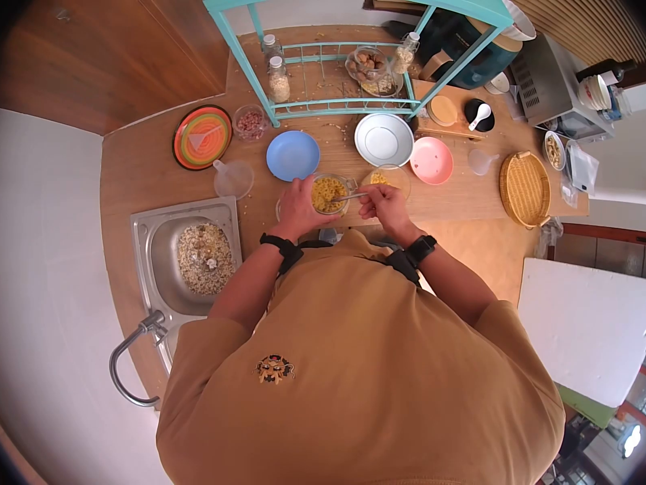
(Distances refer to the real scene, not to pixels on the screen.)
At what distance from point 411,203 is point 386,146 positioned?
0.177 metres

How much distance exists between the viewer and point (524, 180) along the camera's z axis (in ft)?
2.283

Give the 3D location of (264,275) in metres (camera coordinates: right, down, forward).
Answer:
(-0.110, 0.061, 0.459)

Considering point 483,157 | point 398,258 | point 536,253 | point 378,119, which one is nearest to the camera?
point 398,258

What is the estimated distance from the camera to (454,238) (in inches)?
63.37

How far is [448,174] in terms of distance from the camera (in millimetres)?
672

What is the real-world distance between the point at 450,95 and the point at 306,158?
516mm

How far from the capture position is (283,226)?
1.719 feet

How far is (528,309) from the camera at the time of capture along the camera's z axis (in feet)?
5.332

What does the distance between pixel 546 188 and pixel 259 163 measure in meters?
1.099

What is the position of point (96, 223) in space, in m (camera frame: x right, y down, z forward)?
(-0.866, -0.076, 0.652)

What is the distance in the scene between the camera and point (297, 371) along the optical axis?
20.7 cm

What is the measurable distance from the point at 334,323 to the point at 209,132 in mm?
664

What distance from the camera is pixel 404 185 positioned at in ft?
2.199

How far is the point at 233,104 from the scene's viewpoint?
0.657m

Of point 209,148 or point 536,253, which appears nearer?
point 209,148

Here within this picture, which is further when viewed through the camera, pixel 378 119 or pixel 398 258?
pixel 378 119

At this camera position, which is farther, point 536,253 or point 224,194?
point 536,253

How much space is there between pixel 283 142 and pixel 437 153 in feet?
1.516

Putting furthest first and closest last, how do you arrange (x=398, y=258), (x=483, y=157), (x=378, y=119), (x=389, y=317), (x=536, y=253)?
(x=536, y=253) → (x=483, y=157) → (x=378, y=119) → (x=398, y=258) → (x=389, y=317)

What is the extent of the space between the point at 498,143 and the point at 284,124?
74.5 cm

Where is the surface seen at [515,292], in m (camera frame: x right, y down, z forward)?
(1.753, 0.451, 1.747)

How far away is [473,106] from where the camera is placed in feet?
2.008
